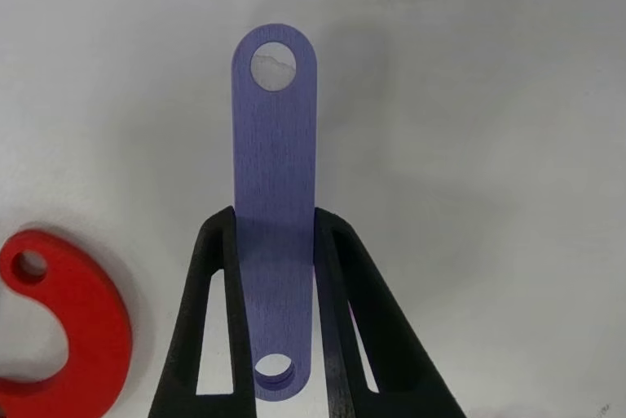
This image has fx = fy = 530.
Prompt: Tell me the width of the short purple bar in the real world. Measure in cm. Number only.
Response: 1.9

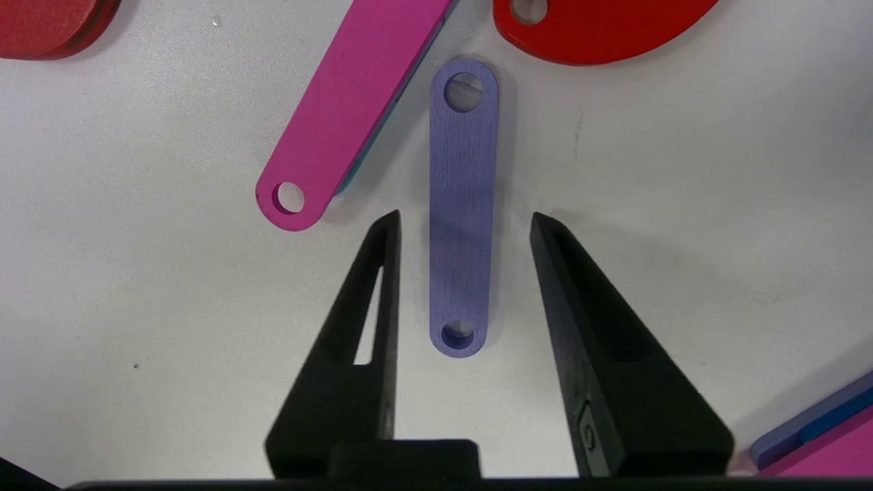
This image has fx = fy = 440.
Prompt: Tell me the width of the purple bar located at [462, 204] in the real world. Measure in cm. Number only.
Response: 1.9

